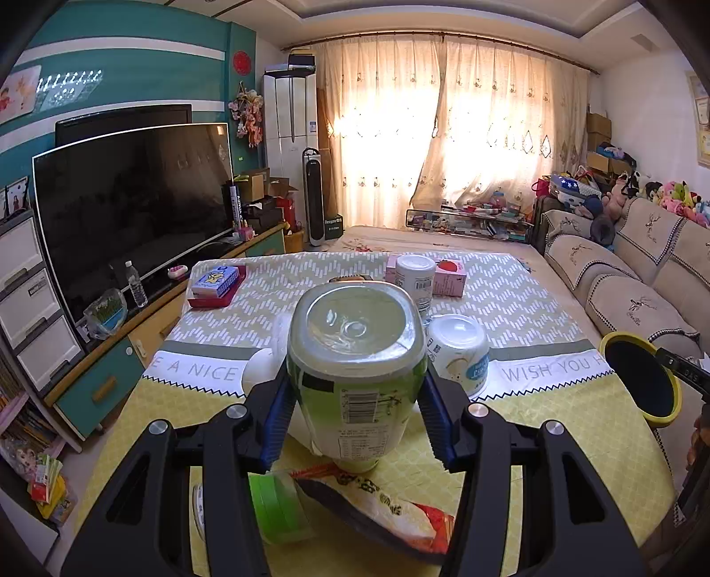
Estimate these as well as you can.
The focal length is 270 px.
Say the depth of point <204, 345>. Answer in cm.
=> 30.4 centimetres
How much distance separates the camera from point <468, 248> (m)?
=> 2.059 metres
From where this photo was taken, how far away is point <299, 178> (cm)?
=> 231.5 centimetres
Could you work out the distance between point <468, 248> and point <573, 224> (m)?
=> 0.936 metres
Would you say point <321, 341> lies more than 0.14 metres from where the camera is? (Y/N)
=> N
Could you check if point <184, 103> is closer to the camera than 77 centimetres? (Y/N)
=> N
